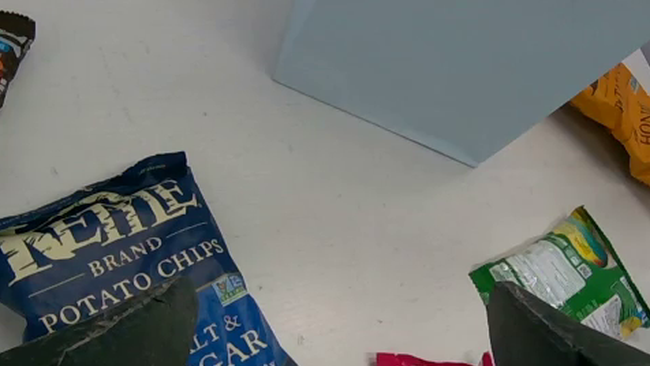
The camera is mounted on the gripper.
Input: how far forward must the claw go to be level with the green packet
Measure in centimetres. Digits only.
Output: 19.7
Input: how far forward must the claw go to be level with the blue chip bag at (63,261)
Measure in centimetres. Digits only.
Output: 8.2
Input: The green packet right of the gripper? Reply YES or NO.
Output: YES
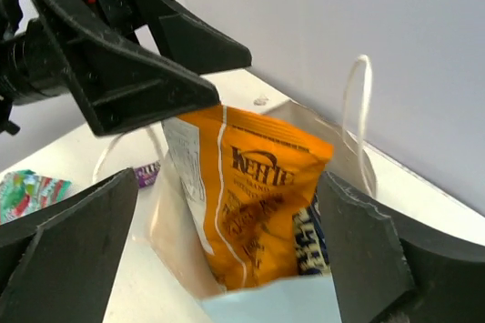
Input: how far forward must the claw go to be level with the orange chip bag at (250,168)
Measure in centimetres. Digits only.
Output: 6.4
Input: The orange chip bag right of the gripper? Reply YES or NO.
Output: YES
